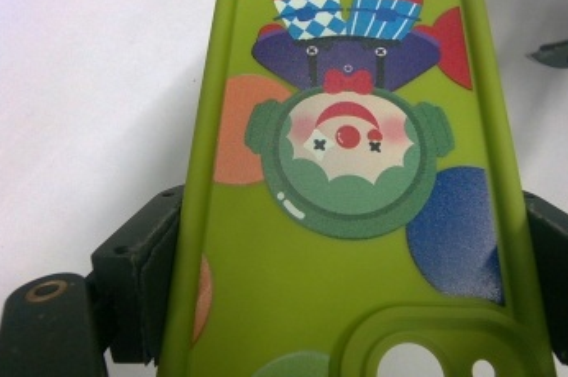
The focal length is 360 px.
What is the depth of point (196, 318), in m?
0.07
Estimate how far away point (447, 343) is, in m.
0.06
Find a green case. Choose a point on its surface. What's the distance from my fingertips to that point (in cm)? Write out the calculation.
Where the fingertips would meet: at (340, 203), depth ≈ 11.4 cm
Green case: at (355, 261), depth ≈ 6.9 cm
Ahead = object depth - fingertip depth = 6.9 - 11.4 = -4.5 cm
Right of the fingertips ≈ -0.1 cm
Down from the fingertips ≈ 0.8 cm
Total distance = sqrt(ahead^2 + right^2 + down^2) = sqrt((-4.5)^2 + (-0.1)^2 + 0.8^2) = 4.6 cm
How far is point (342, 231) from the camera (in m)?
0.07
